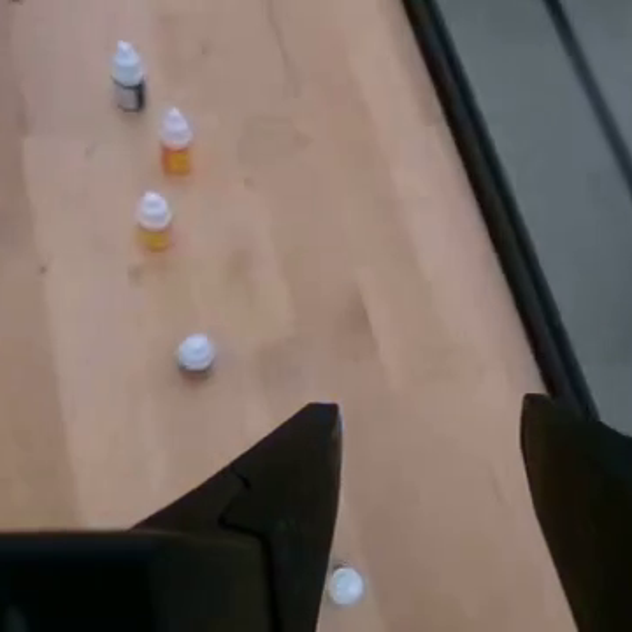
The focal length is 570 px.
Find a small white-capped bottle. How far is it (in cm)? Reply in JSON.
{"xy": [127, 71], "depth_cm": 35.4}
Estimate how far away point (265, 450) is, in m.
0.08
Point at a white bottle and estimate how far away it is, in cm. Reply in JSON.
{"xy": [193, 351], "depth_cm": 30.0}
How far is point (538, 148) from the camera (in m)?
1.61
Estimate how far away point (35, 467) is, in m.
0.29
